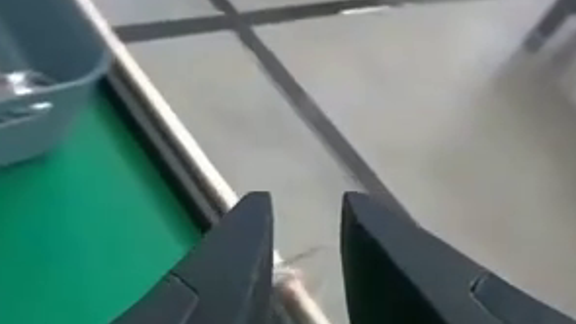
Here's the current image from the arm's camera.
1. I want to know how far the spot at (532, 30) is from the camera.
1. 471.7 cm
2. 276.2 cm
2.
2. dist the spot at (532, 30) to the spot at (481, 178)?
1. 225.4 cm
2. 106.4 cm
2.
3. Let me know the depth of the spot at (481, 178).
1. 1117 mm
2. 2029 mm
2.
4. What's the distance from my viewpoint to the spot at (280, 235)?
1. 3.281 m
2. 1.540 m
2.
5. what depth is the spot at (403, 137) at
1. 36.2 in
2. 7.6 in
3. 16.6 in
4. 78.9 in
4.
